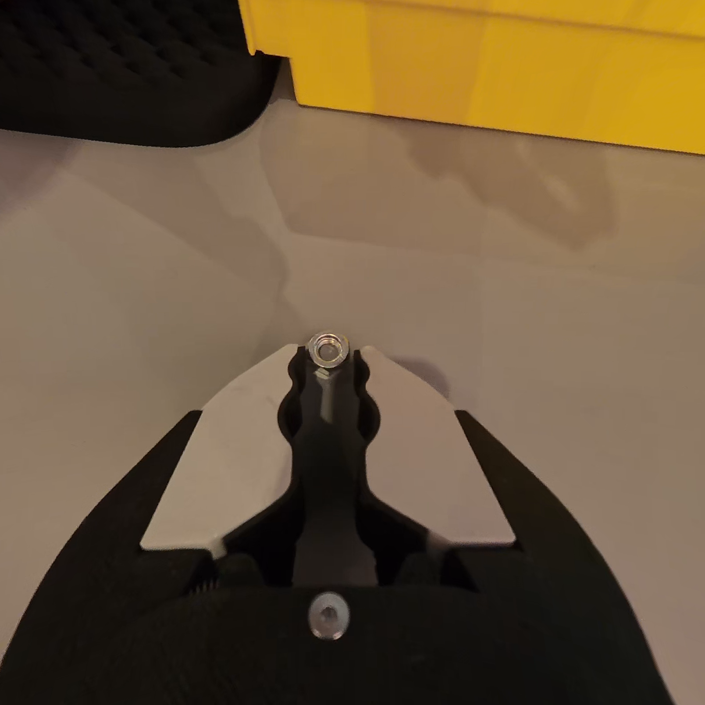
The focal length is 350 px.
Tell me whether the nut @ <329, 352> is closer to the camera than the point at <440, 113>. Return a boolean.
True
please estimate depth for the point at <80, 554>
2.3 inches.
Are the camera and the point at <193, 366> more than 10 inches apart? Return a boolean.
False
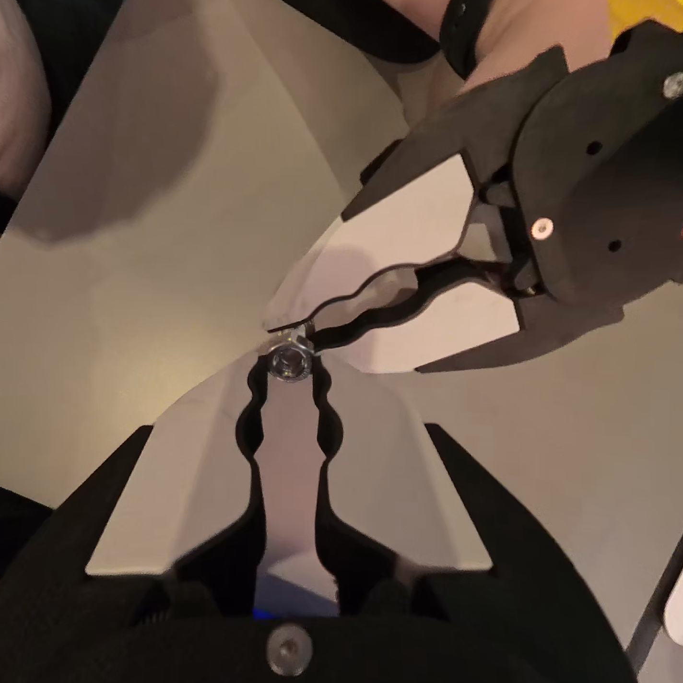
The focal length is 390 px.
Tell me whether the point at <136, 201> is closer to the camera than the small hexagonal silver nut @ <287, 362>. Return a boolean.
False
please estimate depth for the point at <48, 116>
13.1 inches.
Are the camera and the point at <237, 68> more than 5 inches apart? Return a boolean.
True
